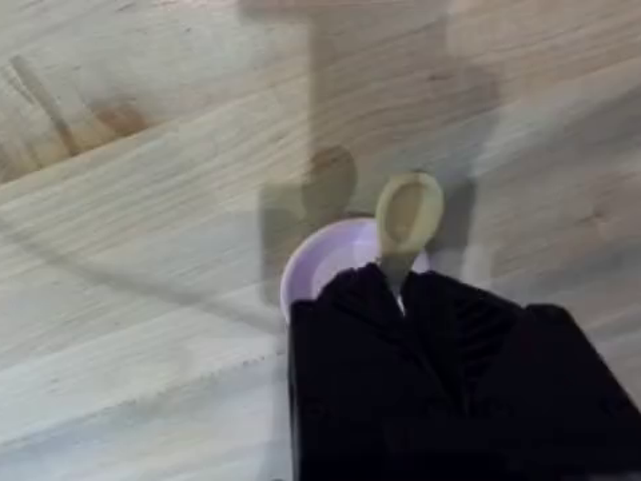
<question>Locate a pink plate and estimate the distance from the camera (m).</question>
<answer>(318, 265), 0.246 m</answer>
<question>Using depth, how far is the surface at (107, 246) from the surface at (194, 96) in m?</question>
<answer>0.085 m</answer>
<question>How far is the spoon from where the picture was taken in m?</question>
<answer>0.194 m</answer>
